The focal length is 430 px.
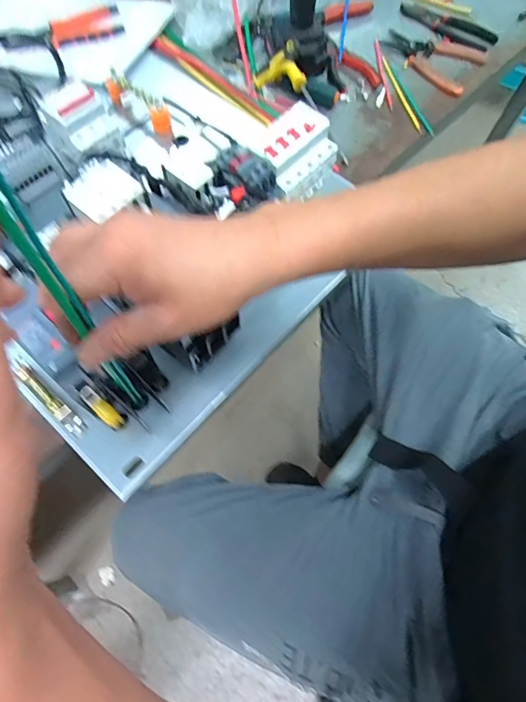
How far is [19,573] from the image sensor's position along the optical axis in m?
0.143

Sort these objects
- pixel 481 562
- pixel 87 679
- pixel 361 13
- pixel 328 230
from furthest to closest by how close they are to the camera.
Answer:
pixel 361 13 → pixel 481 562 → pixel 328 230 → pixel 87 679

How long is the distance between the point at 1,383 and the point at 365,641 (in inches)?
16.69

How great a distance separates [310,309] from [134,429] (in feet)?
0.679

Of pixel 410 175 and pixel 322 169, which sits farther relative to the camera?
pixel 322 169

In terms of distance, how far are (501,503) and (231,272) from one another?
1.133 ft

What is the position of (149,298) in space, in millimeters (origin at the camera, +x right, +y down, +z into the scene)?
(-66, -30, 248)

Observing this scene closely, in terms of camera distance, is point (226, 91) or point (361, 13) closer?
point (226, 91)

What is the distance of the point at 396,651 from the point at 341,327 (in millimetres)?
444

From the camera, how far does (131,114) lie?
0.578 metres

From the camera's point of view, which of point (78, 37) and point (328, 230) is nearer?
point (328, 230)

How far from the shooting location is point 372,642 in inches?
15.97

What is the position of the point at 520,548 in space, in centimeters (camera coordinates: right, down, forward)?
(23.4, 17.9, 39.0)

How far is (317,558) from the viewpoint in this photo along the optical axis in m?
0.446

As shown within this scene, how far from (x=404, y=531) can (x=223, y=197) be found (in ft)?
1.202

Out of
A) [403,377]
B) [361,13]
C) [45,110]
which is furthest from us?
[361,13]

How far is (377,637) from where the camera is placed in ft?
1.335

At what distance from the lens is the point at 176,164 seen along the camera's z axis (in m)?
0.588

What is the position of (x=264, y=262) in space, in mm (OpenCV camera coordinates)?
(1, -52, 251)

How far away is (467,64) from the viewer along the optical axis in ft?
2.055

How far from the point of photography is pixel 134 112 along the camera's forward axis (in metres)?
0.577

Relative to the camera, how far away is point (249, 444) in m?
1.065

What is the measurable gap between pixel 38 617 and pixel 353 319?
23.42 inches
